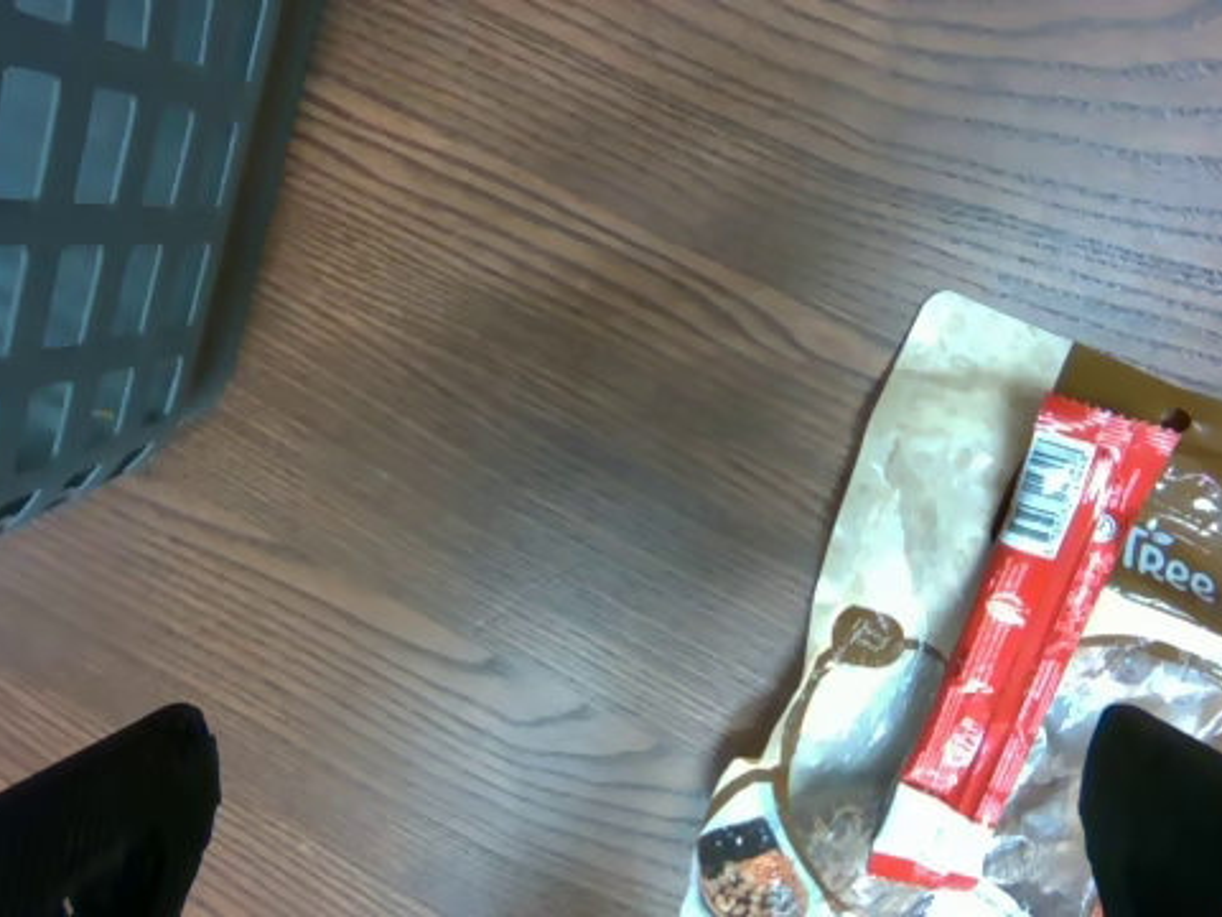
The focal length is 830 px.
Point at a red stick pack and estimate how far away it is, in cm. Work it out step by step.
Location: (1098, 454)
Endpoints: (965, 629), (1064, 669)
Size in the image = √((1064 − 965)² + (669 − 629)²) = 107 px
True size ≈ 2.8 cm
Depth = focal length × true size / size in the image = 830 × 2.8 / 107 = 21.7 cm
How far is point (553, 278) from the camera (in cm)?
27.2
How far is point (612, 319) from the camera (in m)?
0.272
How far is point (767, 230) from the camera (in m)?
0.256
